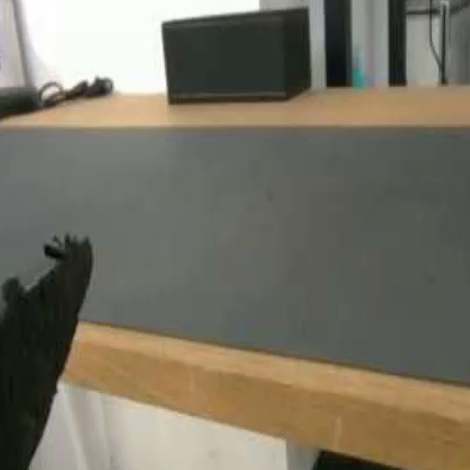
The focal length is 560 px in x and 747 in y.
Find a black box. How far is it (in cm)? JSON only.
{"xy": [237, 58], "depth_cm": 81.8}
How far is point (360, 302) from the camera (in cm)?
29.7
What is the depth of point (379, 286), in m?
0.310
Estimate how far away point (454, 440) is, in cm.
22.2
